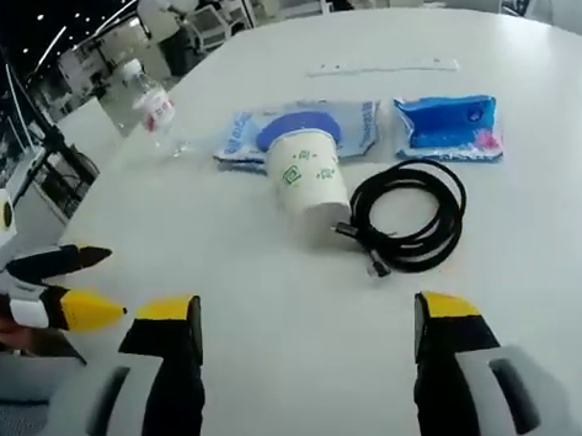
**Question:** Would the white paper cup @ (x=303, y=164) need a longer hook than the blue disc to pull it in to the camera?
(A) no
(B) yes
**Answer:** A

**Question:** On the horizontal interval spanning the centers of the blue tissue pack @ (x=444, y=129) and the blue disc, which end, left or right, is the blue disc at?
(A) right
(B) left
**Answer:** B

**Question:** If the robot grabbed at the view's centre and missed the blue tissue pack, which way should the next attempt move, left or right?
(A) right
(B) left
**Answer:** A

